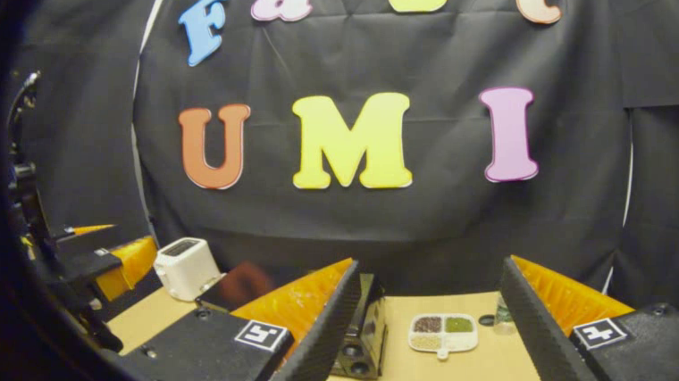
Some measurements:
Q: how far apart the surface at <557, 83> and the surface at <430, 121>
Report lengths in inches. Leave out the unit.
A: 16.1
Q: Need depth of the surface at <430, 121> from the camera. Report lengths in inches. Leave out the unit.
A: 28.5
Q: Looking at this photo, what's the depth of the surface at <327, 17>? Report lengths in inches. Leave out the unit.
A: 29.4
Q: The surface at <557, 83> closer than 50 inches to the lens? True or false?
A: true
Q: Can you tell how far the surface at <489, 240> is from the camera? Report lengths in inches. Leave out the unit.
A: 28.9
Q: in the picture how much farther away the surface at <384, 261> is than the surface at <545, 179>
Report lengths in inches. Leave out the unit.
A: 6.9
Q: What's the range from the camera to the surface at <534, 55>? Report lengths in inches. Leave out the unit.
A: 23.2
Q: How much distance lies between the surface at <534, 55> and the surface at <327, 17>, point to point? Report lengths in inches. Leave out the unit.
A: 25.8
